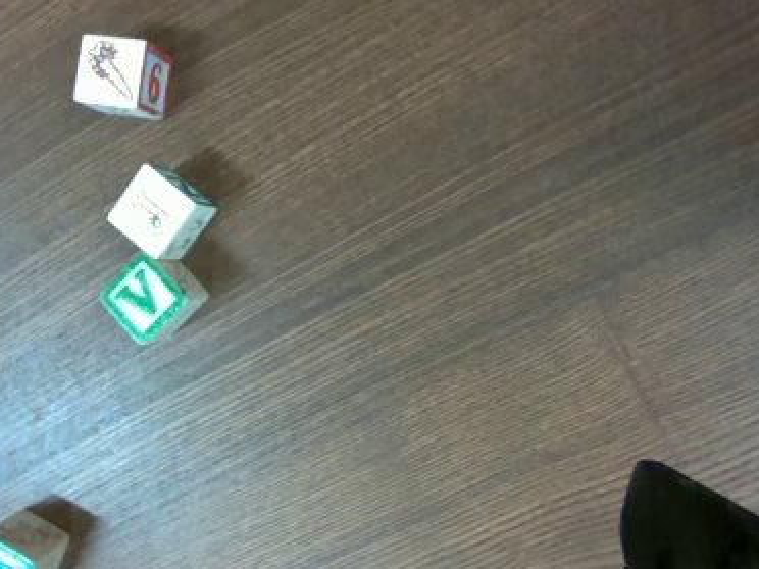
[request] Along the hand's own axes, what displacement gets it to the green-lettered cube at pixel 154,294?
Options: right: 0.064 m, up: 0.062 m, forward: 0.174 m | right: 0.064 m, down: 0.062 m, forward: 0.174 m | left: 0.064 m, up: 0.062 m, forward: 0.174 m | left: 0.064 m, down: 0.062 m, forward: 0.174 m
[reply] left: 0.064 m, down: 0.062 m, forward: 0.174 m
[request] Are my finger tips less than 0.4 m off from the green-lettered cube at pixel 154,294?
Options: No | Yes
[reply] Yes
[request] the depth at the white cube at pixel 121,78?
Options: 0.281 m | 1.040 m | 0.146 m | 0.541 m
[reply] 0.281 m
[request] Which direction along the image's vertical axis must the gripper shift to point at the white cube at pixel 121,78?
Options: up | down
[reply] up
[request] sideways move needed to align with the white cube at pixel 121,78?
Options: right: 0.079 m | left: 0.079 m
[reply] left: 0.079 m
